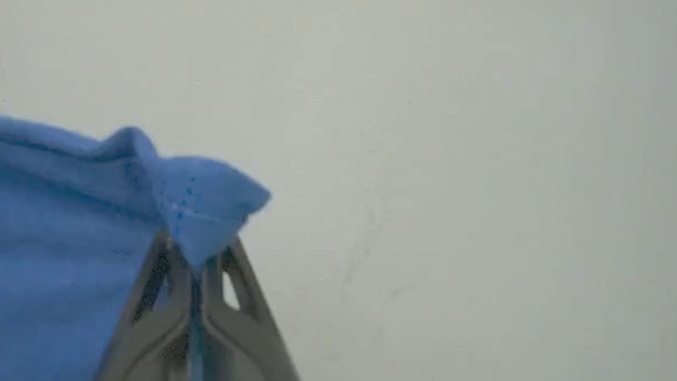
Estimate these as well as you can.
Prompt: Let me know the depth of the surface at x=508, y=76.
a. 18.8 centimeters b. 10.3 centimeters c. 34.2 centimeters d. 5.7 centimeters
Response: c

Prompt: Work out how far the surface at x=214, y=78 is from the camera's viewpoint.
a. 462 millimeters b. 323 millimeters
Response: b

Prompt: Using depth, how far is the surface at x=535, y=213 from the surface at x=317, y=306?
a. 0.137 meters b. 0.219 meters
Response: a

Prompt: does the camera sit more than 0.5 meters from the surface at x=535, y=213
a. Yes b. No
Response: b

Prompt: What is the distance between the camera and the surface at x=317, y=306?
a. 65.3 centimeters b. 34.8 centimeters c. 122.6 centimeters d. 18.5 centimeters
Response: b

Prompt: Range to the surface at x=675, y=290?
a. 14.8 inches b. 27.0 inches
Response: a

